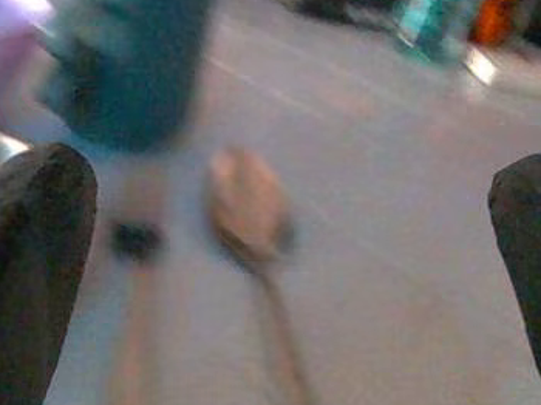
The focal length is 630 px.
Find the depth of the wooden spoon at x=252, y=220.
~258mm
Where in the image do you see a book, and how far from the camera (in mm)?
I can't see the book here.
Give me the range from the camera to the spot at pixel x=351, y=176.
~341mm
